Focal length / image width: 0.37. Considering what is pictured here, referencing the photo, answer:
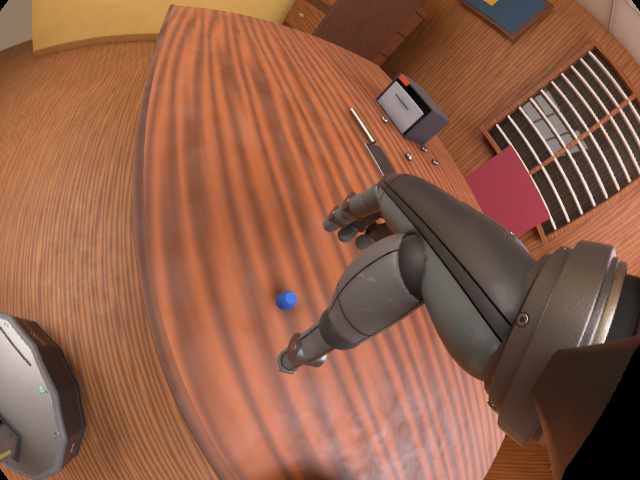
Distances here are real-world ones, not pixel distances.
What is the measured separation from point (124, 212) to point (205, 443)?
107.3cm

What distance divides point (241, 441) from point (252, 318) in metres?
0.125

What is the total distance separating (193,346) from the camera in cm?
17.5

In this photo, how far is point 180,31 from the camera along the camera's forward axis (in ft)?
1.144

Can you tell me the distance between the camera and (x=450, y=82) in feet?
6.096

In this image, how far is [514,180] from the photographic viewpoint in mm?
1103

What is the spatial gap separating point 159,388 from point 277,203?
0.884 meters

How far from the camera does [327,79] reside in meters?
0.554

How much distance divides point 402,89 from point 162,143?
0.644 metres

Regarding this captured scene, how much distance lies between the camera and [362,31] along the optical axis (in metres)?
1.434

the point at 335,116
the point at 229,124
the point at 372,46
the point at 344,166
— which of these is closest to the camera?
the point at 229,124

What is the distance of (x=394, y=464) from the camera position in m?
0.205

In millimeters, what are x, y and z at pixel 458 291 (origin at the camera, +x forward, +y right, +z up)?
(60, 40, -15)

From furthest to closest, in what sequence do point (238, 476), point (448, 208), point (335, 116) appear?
point (335, 116), point (238, 476), point (448, 208)

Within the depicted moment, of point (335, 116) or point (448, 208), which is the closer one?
point (448, 208)

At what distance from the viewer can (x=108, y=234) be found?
73.4cm

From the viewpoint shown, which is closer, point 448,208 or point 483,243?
point 483,243

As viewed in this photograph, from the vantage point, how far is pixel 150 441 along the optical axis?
49.3 cm

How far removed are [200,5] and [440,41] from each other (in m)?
2.512

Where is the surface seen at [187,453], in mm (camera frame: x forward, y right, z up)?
(544, -511, -823)

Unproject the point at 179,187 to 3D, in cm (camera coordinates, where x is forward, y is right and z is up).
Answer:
(22.8, -15.6, 5.8)

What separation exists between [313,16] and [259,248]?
209.2 cm

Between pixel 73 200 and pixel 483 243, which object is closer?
pixel 483 243
